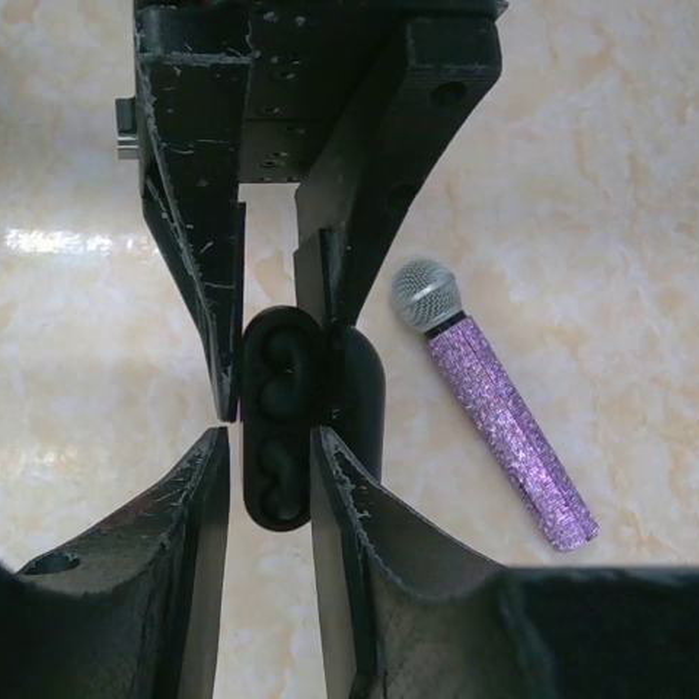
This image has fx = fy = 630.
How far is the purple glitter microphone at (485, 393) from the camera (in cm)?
45.1
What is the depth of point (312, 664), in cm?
43.7
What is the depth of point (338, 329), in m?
0.17
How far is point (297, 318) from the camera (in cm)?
17.6
